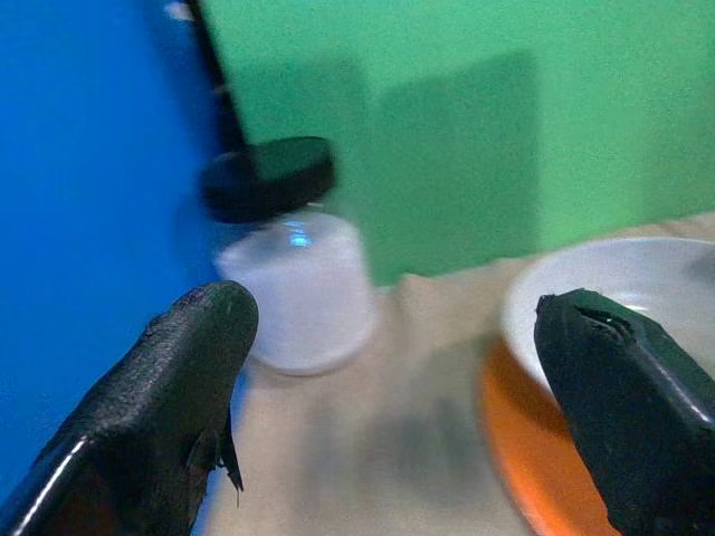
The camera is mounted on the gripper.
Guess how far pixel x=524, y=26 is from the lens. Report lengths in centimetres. 33.2 centimetres
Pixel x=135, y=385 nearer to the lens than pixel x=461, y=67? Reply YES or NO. YES
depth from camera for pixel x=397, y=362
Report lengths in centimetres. 33.7 centimetres
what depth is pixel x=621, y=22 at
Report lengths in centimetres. 34.1 centimetres
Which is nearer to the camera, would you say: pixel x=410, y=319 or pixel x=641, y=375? pixel x=641, y=375
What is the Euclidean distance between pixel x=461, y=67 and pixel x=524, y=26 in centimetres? 5.3 centimetres
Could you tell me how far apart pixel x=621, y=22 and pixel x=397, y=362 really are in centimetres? 30.5 centimetres
